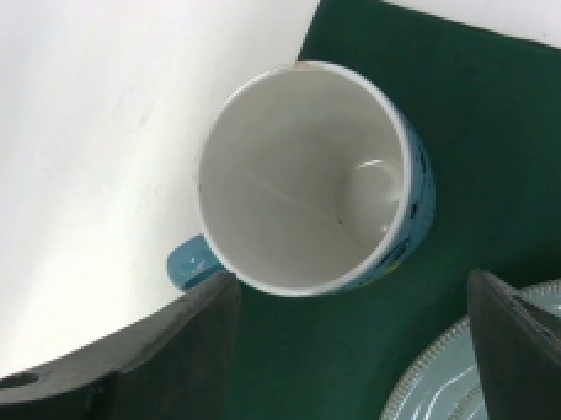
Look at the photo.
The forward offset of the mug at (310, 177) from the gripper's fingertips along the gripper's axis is 9.4 centimeters.
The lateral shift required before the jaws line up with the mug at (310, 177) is 2.0 centimeters to the left.
